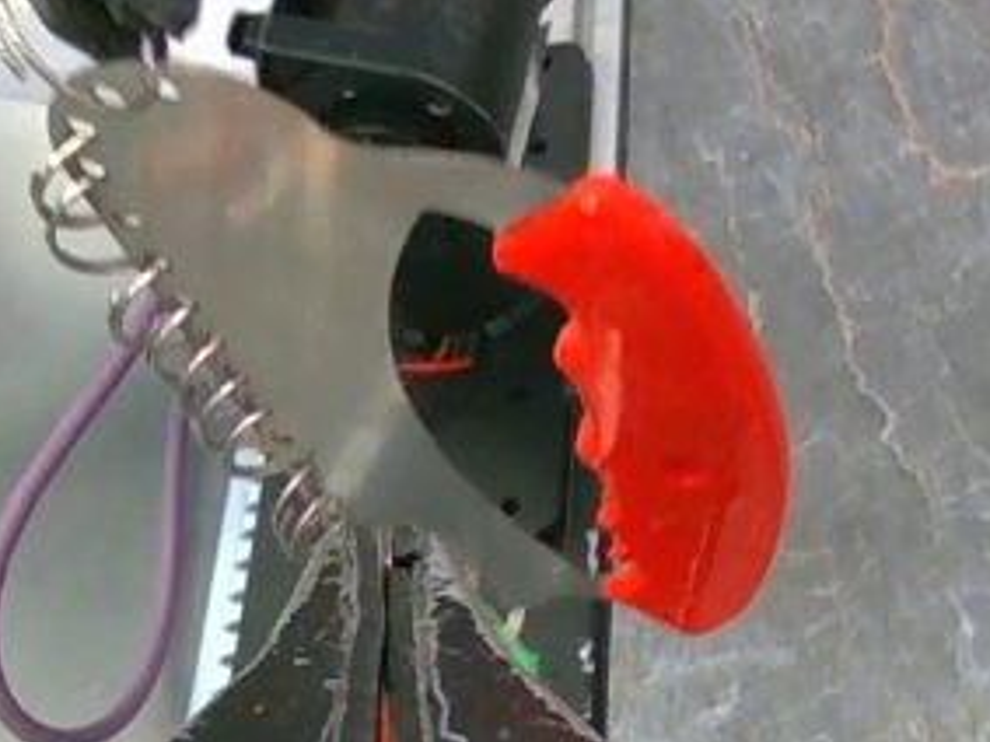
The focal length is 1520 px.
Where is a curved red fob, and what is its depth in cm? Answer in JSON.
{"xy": [666, 365], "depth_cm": 19.6}
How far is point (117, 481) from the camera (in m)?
0.527
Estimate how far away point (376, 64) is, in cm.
38.3
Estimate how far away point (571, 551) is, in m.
0.444
